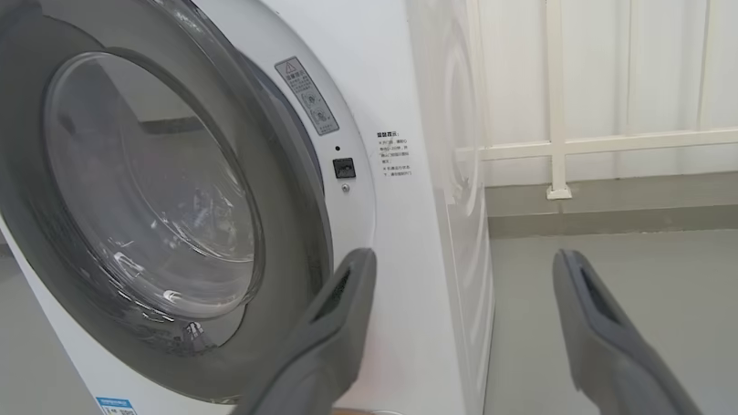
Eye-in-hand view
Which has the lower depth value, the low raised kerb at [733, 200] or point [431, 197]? point [431, 197]
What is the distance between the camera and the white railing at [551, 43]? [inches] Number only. 46.7
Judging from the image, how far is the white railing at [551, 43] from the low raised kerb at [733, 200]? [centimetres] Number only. 68.4
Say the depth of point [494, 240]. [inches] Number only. 52.4
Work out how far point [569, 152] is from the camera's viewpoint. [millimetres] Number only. 1314
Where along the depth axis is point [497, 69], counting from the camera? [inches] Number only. 54.4
